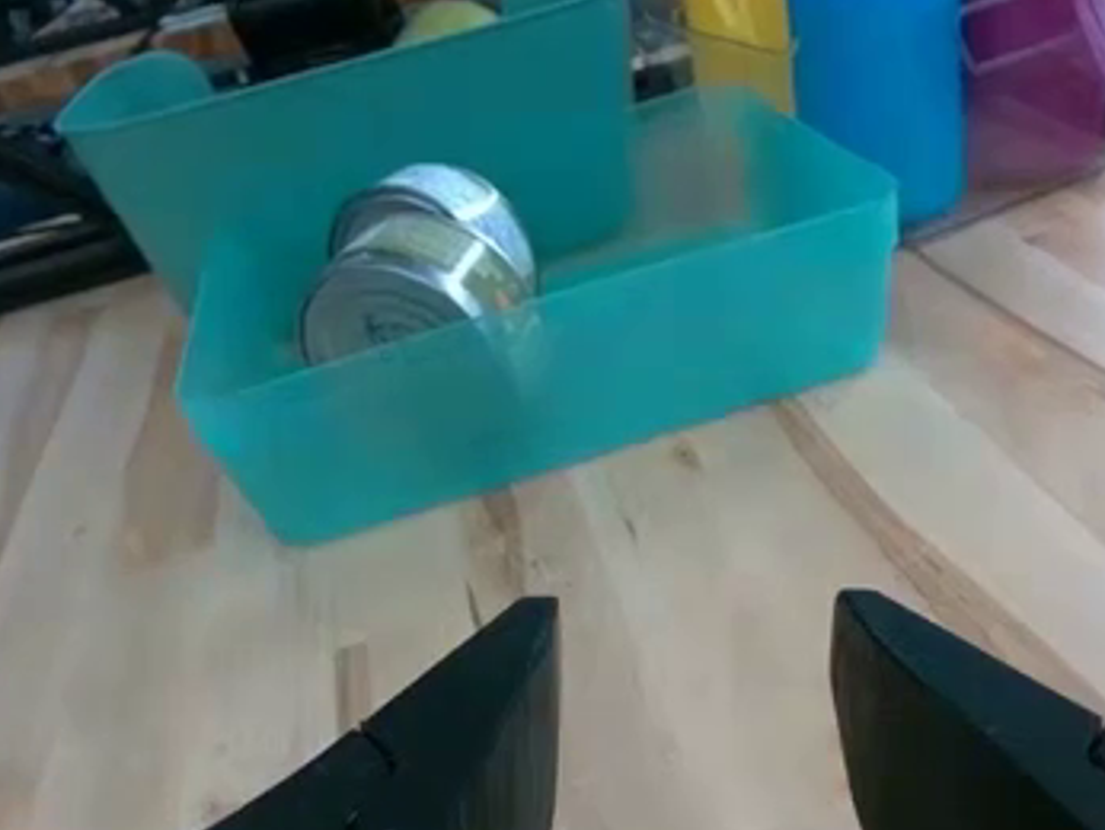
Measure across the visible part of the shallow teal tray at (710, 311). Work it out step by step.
Actual span ≈ 23.9 cm
Edge pixels: (187, 411), (892, 196)
Span in pixels = √((892 − 187)² + (411 − 196)²) = 737 px
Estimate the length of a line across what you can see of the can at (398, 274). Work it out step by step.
Actual span ≈ 7.2 cm
Edge pixels: (303, 301), (497, 247)
Span in pixels = √((497 − 303)² + (301 − 247)²) = 201 px
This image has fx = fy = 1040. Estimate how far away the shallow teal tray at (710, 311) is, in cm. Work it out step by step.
Distance from the camera = focal length × actual span / span in pixels = 1040 × 23.9 / 737 = 33.7 cm
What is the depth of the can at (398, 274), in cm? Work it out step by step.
Distance from the camera = focal length × actual span / span in pixels = 1040 × 7.2 / 201 = 37.3 cm
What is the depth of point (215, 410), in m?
0.324
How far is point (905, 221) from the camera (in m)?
0.476
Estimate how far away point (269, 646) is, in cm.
32.9
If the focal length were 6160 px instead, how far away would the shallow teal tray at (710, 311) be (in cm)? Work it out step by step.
Distance from the camera = focal length × actual span / span in pixels = 6160 × 23.9 / 737 = 199.8 cm
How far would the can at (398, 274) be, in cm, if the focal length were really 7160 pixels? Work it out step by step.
Distance from the camera = focal length × actual span / span in pixels = 7160 × 7.2 / 201 = 256.5 cm
